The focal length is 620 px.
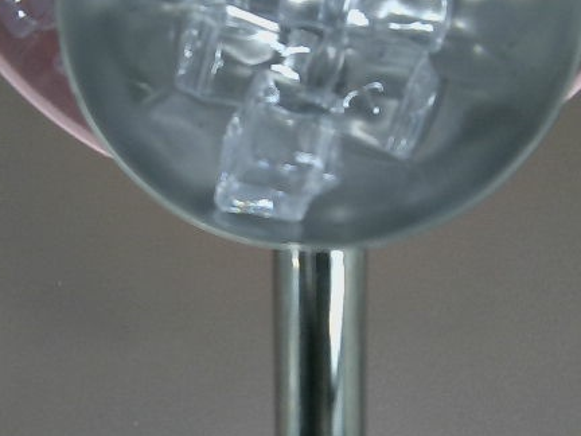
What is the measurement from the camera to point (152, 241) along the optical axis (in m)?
0.25

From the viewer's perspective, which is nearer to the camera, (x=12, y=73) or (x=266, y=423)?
(x=12, y=73)

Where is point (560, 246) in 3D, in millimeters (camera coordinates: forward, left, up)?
(255, -108, -11)

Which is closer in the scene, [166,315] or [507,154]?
[507,154]

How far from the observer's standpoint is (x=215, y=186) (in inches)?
4.56

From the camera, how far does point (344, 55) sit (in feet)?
0.39

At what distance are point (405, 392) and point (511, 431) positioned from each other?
46 millimetres

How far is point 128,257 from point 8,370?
0.07 metres

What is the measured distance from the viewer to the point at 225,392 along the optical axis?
0.831 ft

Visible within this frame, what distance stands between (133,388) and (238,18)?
0.586ft

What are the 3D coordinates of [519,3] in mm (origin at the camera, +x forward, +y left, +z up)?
(129, -47, 44)

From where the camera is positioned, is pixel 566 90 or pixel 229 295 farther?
pixel 229 295

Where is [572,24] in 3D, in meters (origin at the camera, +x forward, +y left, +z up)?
(0.132, -0.059, 0.041)

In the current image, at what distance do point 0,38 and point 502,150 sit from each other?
130mm

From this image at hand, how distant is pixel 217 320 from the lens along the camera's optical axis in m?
0.25

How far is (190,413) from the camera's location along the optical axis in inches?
9.97

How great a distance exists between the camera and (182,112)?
120 millimetres

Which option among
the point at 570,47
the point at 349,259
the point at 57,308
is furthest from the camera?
the point at 57,308

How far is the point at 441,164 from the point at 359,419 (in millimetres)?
51

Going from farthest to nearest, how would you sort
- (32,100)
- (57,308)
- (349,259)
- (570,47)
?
(57,308)
(32,100)
(570,47)
(349,259)

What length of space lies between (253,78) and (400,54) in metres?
0.03

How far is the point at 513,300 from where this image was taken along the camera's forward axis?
0.26 meters

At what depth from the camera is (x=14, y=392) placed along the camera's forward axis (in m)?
0.25
